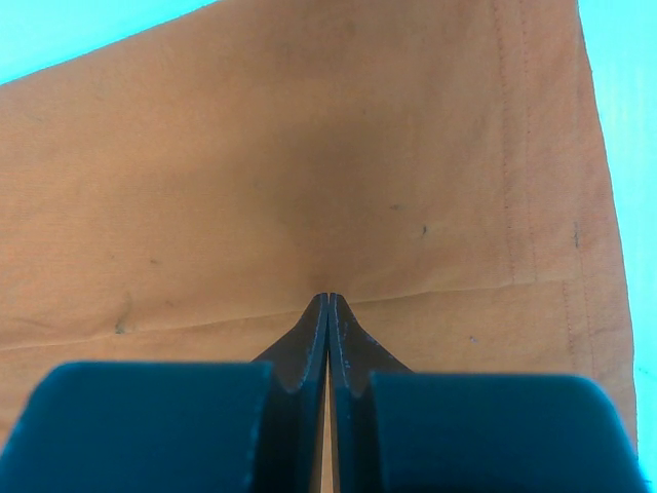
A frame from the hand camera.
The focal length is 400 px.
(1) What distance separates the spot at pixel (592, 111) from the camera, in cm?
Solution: 12.6
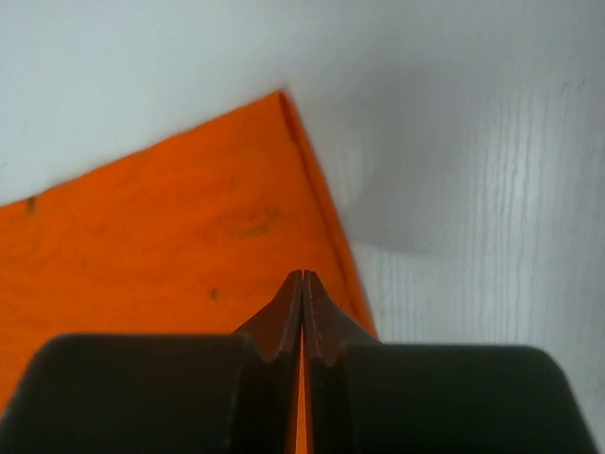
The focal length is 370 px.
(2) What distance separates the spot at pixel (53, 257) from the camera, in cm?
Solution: 24.9
